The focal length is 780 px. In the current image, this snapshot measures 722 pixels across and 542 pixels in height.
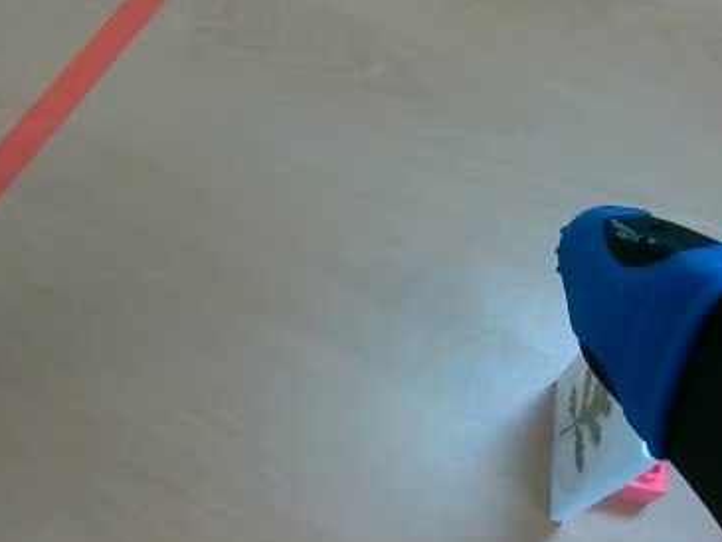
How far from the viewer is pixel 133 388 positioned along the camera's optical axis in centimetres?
31.8

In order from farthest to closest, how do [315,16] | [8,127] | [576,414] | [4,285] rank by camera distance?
[315,16]
[8,127]
[4,285]
[576,414]

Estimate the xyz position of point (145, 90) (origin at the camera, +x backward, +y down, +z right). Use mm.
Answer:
(-386, -93, -110)

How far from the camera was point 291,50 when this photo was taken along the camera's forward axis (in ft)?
1.329

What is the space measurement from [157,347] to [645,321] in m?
0.258

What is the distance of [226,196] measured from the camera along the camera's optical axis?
36.2 cm

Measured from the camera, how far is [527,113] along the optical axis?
397 mm

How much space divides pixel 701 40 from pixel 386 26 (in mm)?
175

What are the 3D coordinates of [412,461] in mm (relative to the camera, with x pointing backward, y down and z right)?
(-315, 75, 20)

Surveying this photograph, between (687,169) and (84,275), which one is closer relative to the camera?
(84,275)

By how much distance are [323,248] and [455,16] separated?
0.164 metres

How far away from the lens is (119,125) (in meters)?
0.375

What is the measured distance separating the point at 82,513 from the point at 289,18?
0.269 metres

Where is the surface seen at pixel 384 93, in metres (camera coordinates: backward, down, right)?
(-0.396, -0.091, 0.012)

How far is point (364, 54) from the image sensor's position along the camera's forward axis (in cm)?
40.7

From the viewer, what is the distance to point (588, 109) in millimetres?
401

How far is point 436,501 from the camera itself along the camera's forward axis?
30.9cm

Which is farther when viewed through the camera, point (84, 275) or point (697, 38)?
point (697, 38)

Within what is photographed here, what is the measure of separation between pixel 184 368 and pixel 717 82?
31.4cm

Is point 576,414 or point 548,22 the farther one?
point 548,22

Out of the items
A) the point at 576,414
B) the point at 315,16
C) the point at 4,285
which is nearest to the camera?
the point at 576,414

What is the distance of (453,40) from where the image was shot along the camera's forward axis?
0.416 m

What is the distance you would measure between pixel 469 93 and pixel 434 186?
0.062m
